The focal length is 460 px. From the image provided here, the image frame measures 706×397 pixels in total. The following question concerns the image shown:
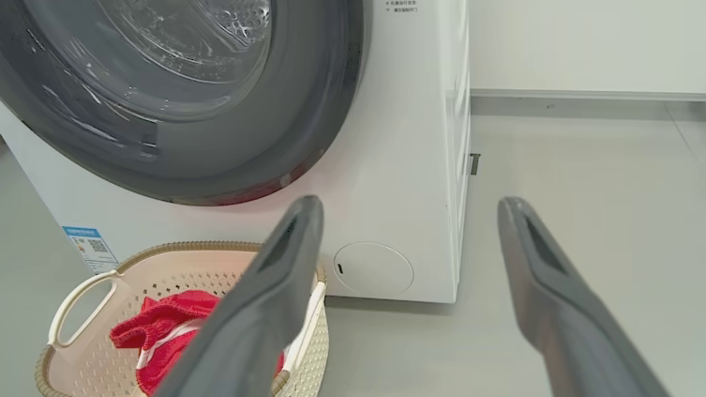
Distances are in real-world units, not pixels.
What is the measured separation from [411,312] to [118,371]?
0.358 metres

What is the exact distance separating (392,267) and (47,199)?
47.8 cm

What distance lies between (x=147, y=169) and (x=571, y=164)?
724 millimetres

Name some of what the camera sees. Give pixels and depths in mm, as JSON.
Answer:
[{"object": "white washing machine", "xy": [412, 159], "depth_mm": 471}, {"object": "red garment", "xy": [162, 328], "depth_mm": 481}, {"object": "cream basket", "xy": [74, 375], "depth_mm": 509}]

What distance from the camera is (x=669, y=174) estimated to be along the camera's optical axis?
794mm

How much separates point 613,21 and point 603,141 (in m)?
0.236

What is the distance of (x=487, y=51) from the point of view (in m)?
0.939

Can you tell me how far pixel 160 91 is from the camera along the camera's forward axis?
0.540 meters

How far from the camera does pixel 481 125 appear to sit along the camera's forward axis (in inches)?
39.87

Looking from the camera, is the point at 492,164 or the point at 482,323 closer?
the point at 482,323

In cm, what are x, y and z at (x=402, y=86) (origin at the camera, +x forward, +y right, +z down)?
(42.3, 4.6, -10.4)

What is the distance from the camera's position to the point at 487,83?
3.238ft

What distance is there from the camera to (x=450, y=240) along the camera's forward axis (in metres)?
0.536

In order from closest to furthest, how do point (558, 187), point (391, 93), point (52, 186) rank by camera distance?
point (391, 93) < point (52, 186) < point (558, 187)

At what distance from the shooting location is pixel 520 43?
908 mm

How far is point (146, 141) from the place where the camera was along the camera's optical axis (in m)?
0.514

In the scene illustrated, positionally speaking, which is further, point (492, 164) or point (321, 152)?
point (492, 164)

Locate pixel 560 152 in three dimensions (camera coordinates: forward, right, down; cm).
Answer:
(89.3, 41.2, -9.1)
